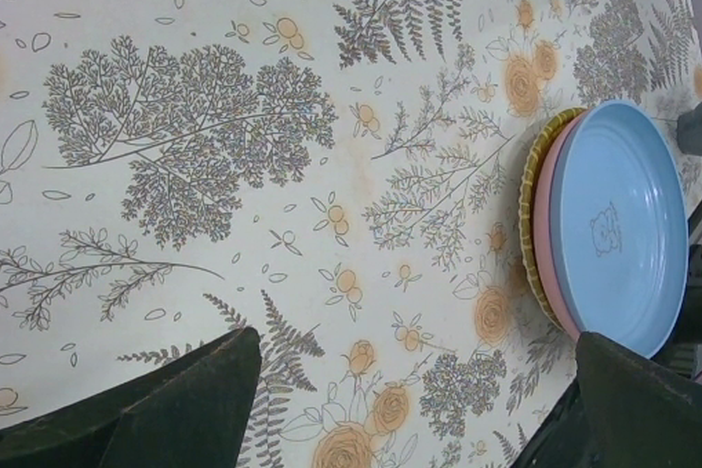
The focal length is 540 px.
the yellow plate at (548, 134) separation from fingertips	27.7 centimetres.
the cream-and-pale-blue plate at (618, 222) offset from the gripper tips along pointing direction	23.5 centimetres.
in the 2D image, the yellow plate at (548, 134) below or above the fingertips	Above.
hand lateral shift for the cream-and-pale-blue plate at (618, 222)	Right by 16.0 centimetres.
